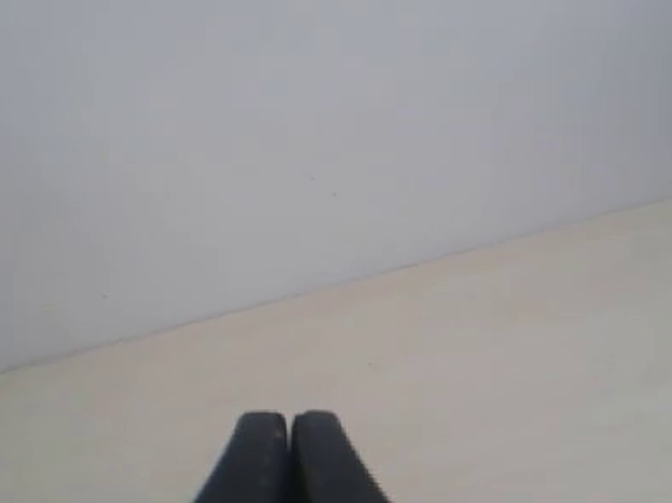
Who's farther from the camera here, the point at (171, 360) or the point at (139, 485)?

the point at (171, 360)

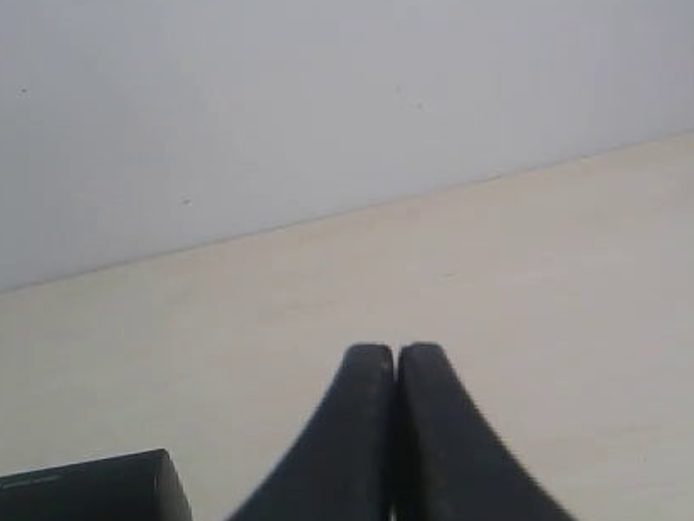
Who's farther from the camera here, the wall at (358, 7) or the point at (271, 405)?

the wall at (358, 7)

